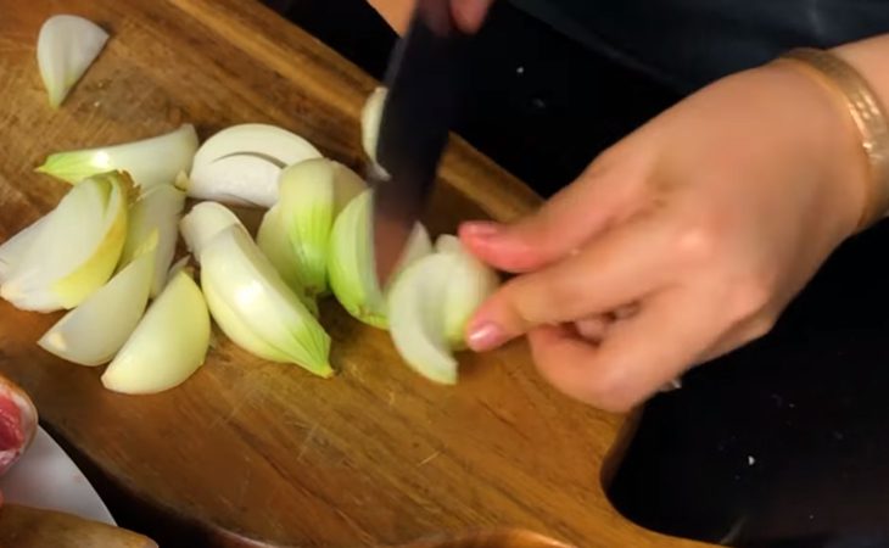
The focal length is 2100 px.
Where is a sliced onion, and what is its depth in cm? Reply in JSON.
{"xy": [129, 158], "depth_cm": 84.7}
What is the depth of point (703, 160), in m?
0.729
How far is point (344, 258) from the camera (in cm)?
80.5
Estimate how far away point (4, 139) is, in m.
0.867
